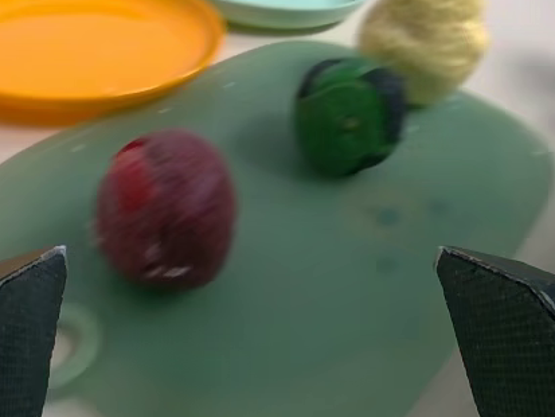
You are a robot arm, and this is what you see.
Question: Please state where the green ball is relative to the camera as three numbers (x, y, z) in cm, using axes x right, y down, z forward.
Answer: [6.8, -5.2, 24.3]

